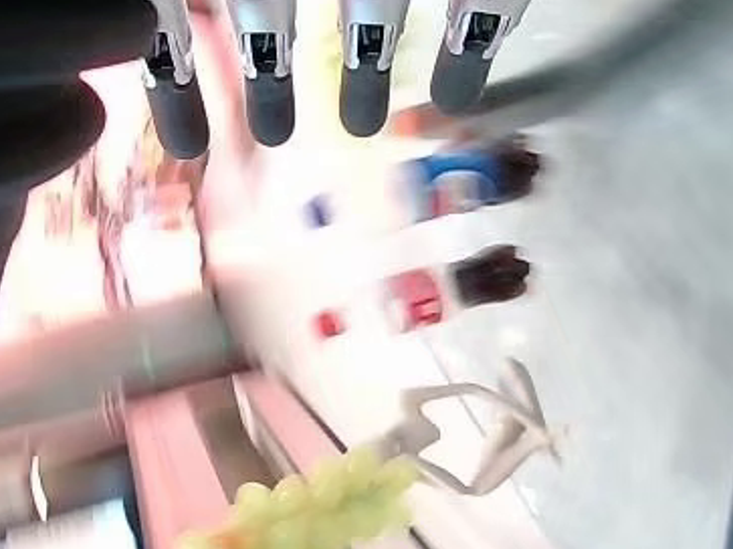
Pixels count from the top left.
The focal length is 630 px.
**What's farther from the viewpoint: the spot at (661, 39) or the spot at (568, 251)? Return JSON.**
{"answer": "spot at (568, 251)"}

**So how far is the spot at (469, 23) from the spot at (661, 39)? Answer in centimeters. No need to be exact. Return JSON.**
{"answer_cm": 42}

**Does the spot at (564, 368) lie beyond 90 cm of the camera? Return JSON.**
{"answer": false}

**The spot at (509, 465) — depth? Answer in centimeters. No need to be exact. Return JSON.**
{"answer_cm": 67}

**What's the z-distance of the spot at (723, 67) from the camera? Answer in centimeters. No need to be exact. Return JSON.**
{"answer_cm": 46}

